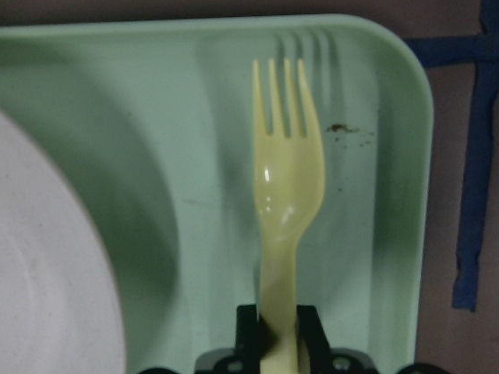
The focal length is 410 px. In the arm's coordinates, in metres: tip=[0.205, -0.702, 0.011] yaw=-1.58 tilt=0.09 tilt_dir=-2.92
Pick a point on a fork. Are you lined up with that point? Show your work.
Fork: pixel (289, 151)
Where the gripper would land: (276, 332)
Gap right in the picture ≈ 0.004 m
Gap up in the picture ≈ 0.072 m
Picture right, in the arm's axes = (cos(yaw), sin(yaw)) = (cos(-1.58), sin(-1.58)) = (-0.009, -1.000)
Picture up, in the arm's axes = (-sin(yaw), cos(yaw)) = (1.000, -0.009)
Move = gap right · picture right + gap up · picture up = 0.004 · (-0.009, -1.000) + 0.072 · (1.000, -0.009) = (0.072, -0.005) m
Goal = tip + move = (0.205, -0.702) + (0.072, -0.005) = (0.277, -0.707) m
Distance to move = √(0.072² + (-0.005)²) = 0.072 m
Lined up (within 0.02 m)? 0.072 ≥ 0.02, so no
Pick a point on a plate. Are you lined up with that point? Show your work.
Plate: pixel (42, 331)
Where the gripper would land: (276, 332)
Gap right in the picture ≈ -0.092 m
Gap up in the picture ≈ 0.003 m
Picture right, in the arm's axes = (cos(yaw), sin(yaw)) = (cos(-1.58), sin(-1.58)) = (-0.009, -1.000)
Picture up, in the arm's axes = (-sin(yaw), cos(yaw)) = (1.000, -0.009)
Move = gap right · picture right + gap up · picture up = -0.092 · (-0.009, -1.000) + 0.003 · (1.000, -0.009) = (0.004, 0.092) m
Goal = tip + move = (0.205, -0.702) + (0.004, 0.092) = (0.209, -0.610) m
Distance to move = √(0.004² + 0.092²) = 0.092 m
Lined up (within 0.02 m)? 0.092 ≥ 0.02, so no
